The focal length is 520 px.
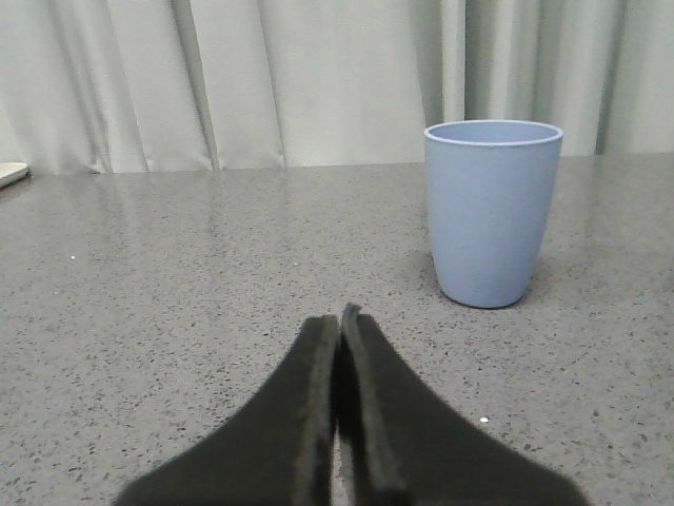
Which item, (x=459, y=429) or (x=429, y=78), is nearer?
(x=459, y=429)

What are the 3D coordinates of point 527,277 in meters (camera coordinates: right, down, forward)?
(0.118, 0.030, 0.323)

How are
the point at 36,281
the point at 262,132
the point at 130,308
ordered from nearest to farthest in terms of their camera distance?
the point at 130,308 < the point at 36,281 < the point at 262,132

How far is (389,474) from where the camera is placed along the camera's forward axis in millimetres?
62

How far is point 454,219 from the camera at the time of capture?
1.001 ft

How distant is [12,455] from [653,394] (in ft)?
0.95

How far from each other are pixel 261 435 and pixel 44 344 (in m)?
0.29

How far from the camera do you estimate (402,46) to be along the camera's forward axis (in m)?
0.61

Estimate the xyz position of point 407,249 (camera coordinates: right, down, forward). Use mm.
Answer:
(56, 16, 421)

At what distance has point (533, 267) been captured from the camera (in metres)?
0.32

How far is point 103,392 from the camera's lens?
0.26m

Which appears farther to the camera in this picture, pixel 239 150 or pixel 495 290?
pixel 239 150

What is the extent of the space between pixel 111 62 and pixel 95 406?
1.630 feet

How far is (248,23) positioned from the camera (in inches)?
23.87

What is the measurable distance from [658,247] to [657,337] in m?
0.14

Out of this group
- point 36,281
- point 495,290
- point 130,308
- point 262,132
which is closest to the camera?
point 495,290

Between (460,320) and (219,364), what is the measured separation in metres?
0.14

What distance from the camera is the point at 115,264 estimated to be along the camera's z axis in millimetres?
417

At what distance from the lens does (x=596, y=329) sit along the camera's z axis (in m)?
0.30

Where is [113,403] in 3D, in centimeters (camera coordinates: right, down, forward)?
(-11.0, 8.5, 25.5)

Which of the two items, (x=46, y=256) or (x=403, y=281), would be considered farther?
(x=46, y=256)

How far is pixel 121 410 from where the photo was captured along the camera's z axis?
0.816 ft

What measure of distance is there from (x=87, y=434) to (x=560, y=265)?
1.052ft
